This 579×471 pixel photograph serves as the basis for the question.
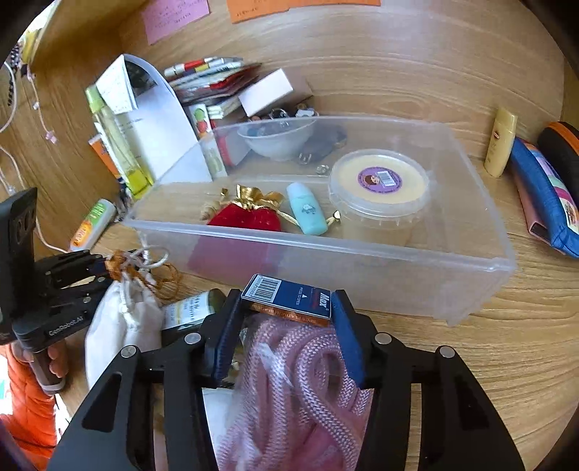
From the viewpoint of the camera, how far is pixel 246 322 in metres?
0.11

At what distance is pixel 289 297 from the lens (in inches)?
4.48

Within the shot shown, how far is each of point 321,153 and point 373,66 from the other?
154mm

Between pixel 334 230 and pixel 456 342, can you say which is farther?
pixel 334 230

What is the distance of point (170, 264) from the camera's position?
192 millimetres

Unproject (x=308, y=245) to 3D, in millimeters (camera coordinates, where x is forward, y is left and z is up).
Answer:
(98, -10, -2)

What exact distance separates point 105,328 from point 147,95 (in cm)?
27.4

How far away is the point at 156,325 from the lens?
0.375 ft

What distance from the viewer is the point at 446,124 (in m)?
0.23

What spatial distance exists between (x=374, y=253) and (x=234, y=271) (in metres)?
0.10

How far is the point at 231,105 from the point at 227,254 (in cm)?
20.9

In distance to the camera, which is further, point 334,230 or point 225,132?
point 225,132

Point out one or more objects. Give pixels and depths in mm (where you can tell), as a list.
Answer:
- coiled pink braided rope (300, 391)
- blue box (288, 299): 113 mm
- bin (326, 250): 96 mm

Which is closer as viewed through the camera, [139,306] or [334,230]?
[139,306]

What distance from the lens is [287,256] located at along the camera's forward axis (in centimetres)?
11.2

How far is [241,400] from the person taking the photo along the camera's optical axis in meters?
0.08

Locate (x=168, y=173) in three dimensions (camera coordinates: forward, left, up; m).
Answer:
(0.186, 0.113, 0.065)

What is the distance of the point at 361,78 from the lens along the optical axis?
0.23 meters
